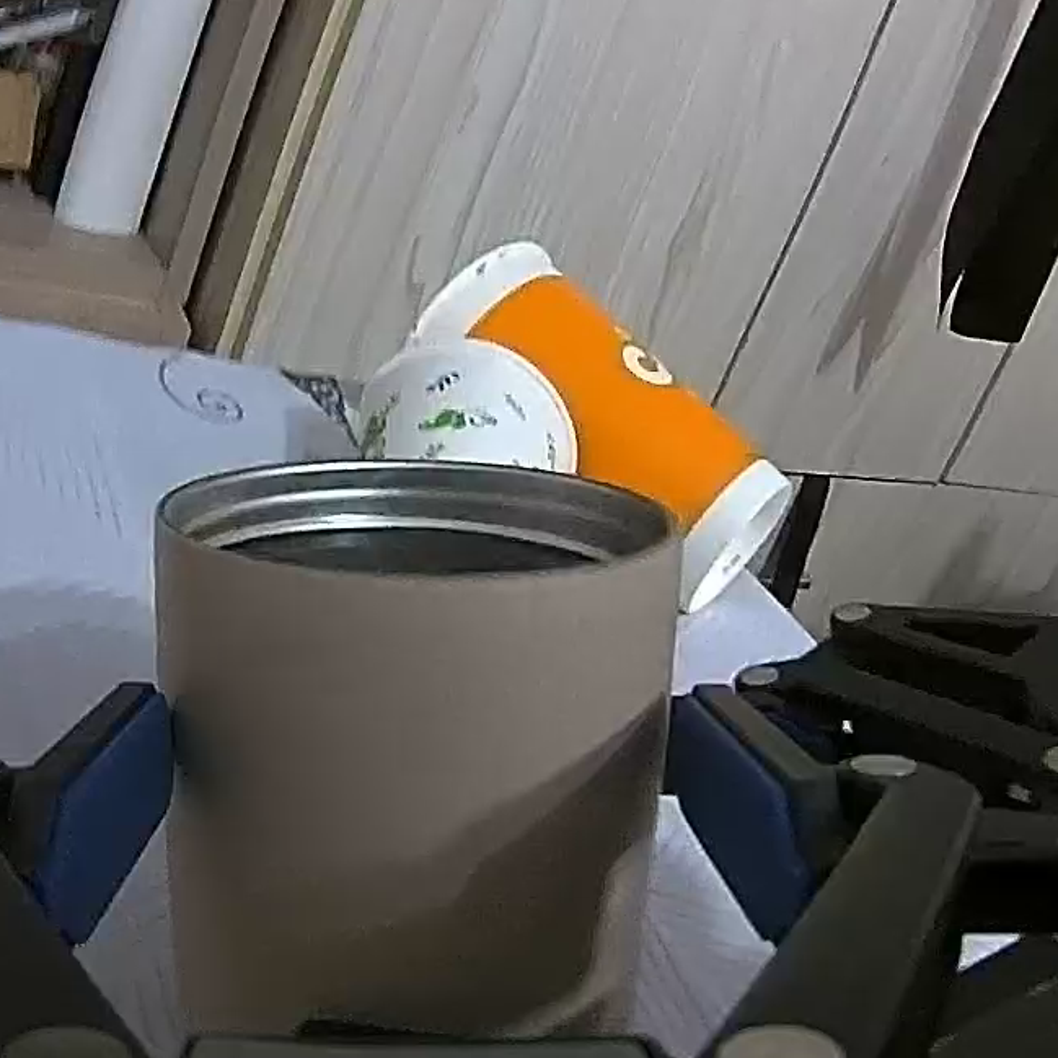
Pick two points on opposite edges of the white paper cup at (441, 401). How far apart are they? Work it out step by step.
True size ≈ 6.6 cm
Edge pixels: (362, 395), (568, 411)
Size in pixels = √((568 − 362)² + (411 − 395)²) = 207 px
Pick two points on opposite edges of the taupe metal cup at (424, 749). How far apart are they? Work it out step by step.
True size ≈ 5.8 cm
Edge pixels: (178, 749), (661, 749)
Size in pixels = 661 − 178 = 483 px
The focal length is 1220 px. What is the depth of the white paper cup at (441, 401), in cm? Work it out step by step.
Distance from the camera = focal length × true size ÷ size in pixels = 1220 × 6.6 ÷ 207 = 38.9 cm
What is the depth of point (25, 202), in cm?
78.2
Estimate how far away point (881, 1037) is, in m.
0.060
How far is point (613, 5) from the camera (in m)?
0.710
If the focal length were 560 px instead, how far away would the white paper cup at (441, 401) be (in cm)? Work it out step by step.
Distance from the camera = focal length × true size ÷ size in pixels = 560 × 6.6 ÷ 207 = 17.9 cm
